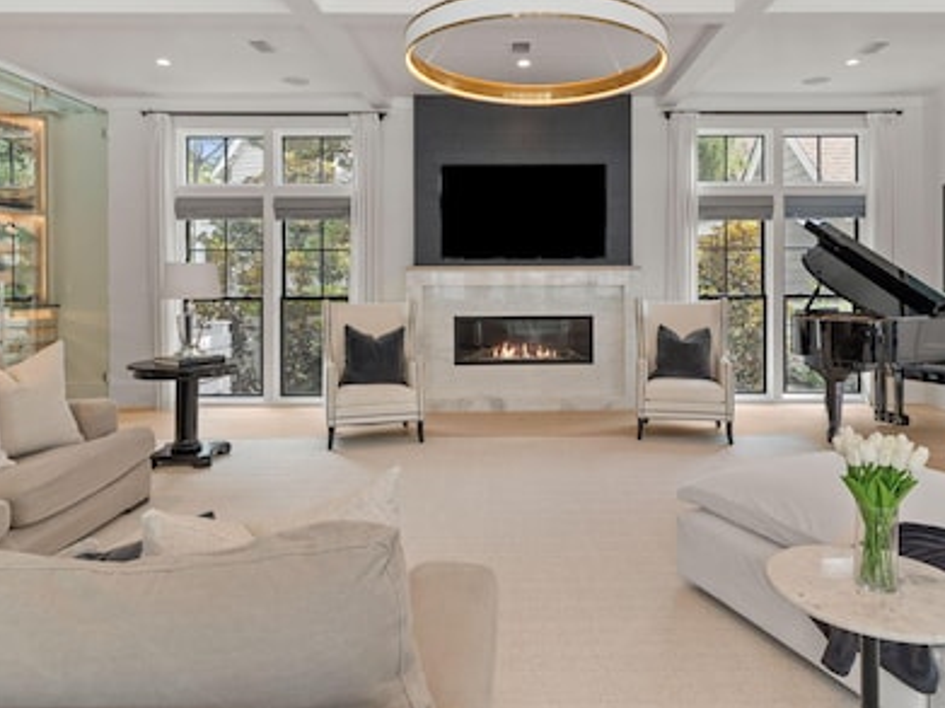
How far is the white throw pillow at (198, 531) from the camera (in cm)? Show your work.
Opposite edges: (141, 541), (253, 533)
True span ≈ 18.9 cm
Apparent span = √((253 - 141)² + (541 - 533)²) = 112 px
Focal length ≈ 740 px
Depth = focal length · true span / apparent span = 740 · 18.9 / 112 = 124.9 cm
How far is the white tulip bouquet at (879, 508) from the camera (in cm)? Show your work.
Opposite edges: (901, 433), (863, 585)
True span ≈ 35.9 cm
Apparent span = √((901 - 863)² + (585 - 433)²) = 157 px
Depth = focal length · true span / apparent span = 740 · 35.9 / 157 = 169.2 cm
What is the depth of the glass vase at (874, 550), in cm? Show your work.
Opposite edges: (877, 509), (877, 592)
True span ≈ 19.1 cm
Apparent span = 592 - 509 = 83 px
Depth = focal length · true span / apparent span = 740 · 19.1 / 83 = 170.3 cm
